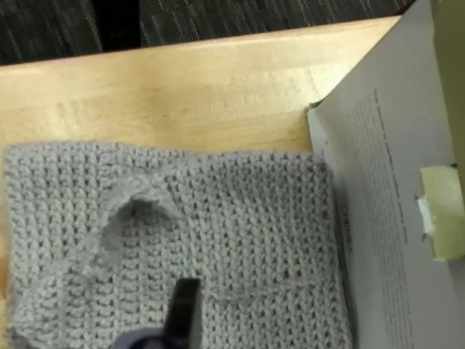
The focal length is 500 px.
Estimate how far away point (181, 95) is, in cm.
30.1
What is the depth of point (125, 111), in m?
0.29
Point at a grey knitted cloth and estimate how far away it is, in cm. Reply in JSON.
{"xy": [220, 256], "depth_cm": 27.6}
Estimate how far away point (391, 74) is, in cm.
20.5
